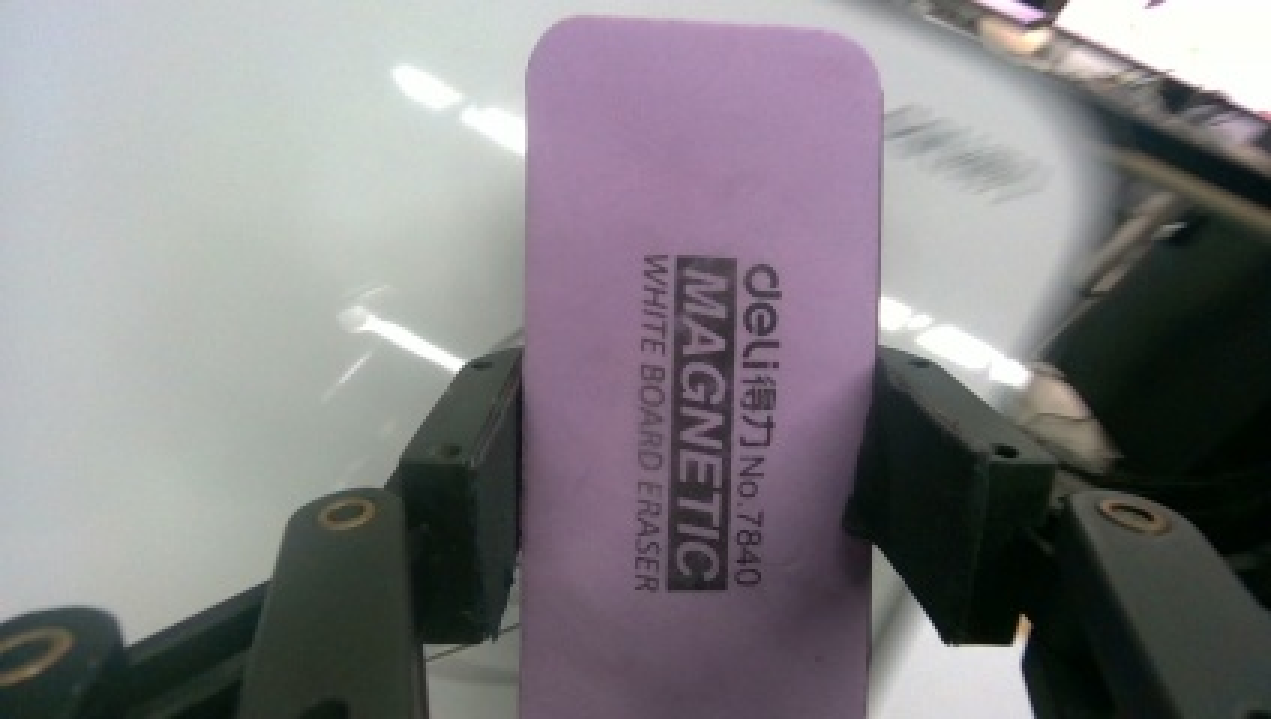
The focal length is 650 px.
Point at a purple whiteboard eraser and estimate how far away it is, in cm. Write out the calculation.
Location: (708, 124)
Edges: (527, 367), (871, 373)
Apparent size = sqrt((871 - 527)^2 + (373 - 367)^2) = 344 px
Real size: about 4.6 cm
Depth = focal length * real size / apparent size = 650 * 4.6 / 344 = 8.7 cm
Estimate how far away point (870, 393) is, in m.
0.088
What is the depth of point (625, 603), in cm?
8.7
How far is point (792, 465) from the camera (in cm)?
8.7
